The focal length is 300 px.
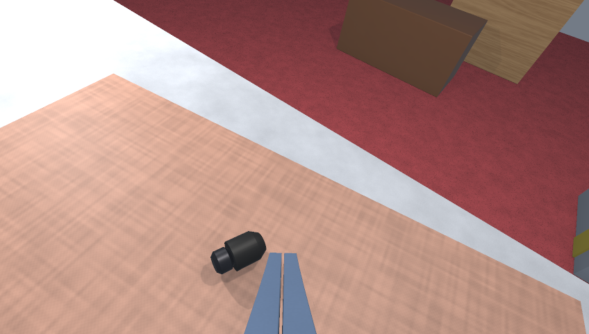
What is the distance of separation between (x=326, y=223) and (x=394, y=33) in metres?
1.981

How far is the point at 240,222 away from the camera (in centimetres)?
26.9

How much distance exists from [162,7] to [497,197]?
8.371 ft

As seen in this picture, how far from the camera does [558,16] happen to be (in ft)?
6.429

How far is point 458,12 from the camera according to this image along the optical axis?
1.939 metres

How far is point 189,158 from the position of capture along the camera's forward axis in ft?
1.016

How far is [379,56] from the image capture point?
6.788 feet

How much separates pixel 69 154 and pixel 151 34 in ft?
0.863

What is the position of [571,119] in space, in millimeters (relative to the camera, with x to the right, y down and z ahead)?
(1903, -327, 2056)

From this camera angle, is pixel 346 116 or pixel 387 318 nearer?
pixel 387 318

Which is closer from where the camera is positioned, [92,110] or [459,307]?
[459,307]

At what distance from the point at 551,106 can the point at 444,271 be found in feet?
8.490

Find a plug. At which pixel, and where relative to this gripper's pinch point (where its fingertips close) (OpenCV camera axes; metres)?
(239,252), offset (-0.037, 0.023, 0.103)

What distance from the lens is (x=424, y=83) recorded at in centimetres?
198.5

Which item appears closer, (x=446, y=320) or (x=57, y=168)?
(x=446, y=320)

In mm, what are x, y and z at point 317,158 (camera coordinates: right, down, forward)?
(26, -10, 338)

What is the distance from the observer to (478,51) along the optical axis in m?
2.331

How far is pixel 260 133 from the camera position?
35.2cm
